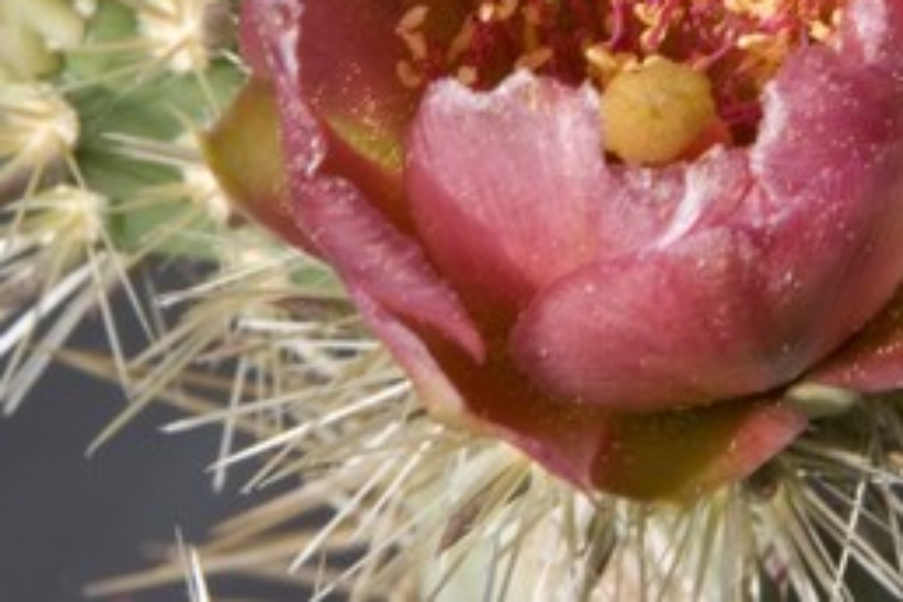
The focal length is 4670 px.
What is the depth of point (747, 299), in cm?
19.6
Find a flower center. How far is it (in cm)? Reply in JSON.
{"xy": [638, 12], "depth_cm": 22.0}
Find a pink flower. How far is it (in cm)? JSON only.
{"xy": [659, 36], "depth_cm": 22.0}
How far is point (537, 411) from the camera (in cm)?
20.3
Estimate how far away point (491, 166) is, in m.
0.199
